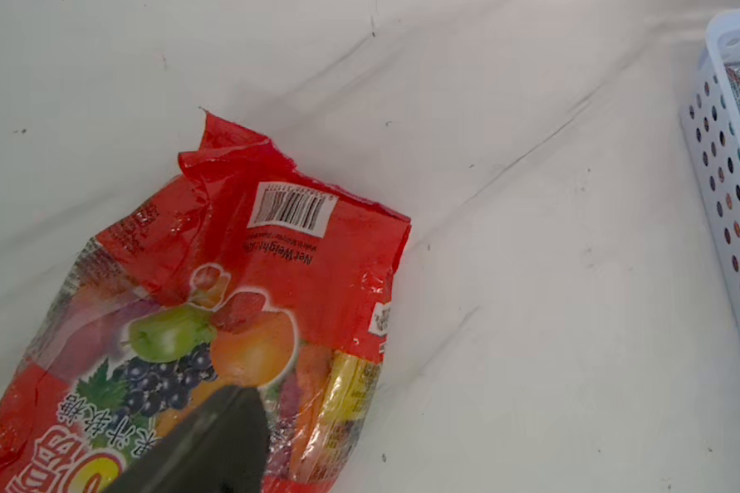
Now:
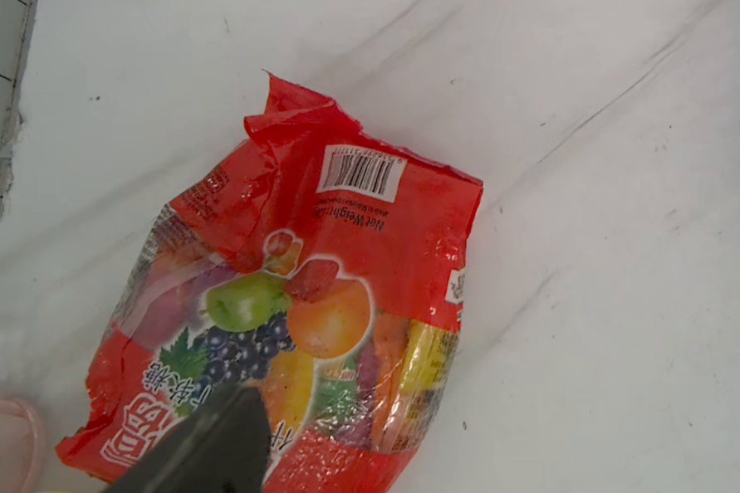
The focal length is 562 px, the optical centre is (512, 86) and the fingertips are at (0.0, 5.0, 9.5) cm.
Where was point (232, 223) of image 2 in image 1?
[160, 257]
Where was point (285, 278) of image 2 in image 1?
[210, 311]
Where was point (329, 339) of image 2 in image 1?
[251, 369]
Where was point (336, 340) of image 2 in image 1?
[259, 370]
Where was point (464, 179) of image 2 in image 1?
[393, 216]
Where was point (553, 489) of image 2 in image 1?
out of view
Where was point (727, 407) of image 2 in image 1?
[634, 433]
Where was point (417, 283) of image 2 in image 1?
[342, 315]
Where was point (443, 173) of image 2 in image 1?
[372, 209]
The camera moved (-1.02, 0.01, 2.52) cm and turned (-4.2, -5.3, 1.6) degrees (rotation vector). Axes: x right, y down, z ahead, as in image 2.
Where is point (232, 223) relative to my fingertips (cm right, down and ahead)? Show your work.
Same point in image 1: (160, 257)
Lens distortion: small
Without the rotation = (160, 257) rotated by (4.2, 5.3, -1.6) degrees = (238, 214)
Disparity in y = 214 − 223 = -9 px, too small to triangulate
Estimated depth ≈ 25.9 cm
Right of the camera ≈ -13.0 cm
Down from the camera ≈ 5.9 cm
From the fingertips = (right, down, depth) − fingertips = (-13.0, 5.9, 25.9) − (0.0, 5.0, 9.5) = (-13.0, 0.9, 16.4) cm
Is that point where the fingertips would close? no
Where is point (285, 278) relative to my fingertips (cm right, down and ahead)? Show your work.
Same point in image 1: (210, 311)
Lens distortion: small, but non-square pixels can throw off triangulation
Estimated depth ≈ 24.9 cm
Right of the camera ≈ -10.1 cm
Down from the camera ≈ 8.0 cm
From the fingertips = (right, down, depth) − fingertips = (-10.1, 8.0, 24.9) − (0.0, 5.0, 9.5) = (-10.1, 3.0, 15.4) cm
Is that point where the fingertips would close? no
